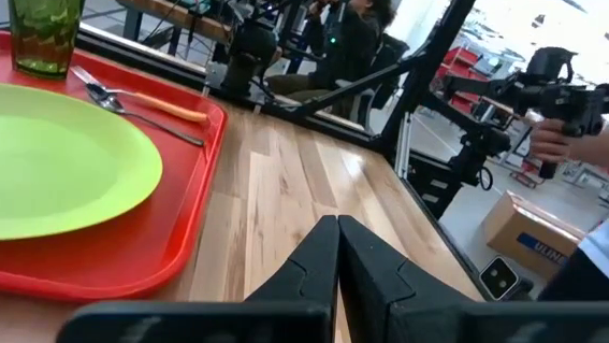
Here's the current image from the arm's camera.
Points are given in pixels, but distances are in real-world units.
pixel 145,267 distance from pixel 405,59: 64 centimetres
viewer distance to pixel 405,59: 73 centimetres
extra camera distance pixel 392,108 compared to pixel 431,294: 72 centimetres
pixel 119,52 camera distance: 67 centimetres
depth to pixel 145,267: 28 centimetres
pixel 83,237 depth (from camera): 28 centimetres
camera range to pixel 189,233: 32 centimetres
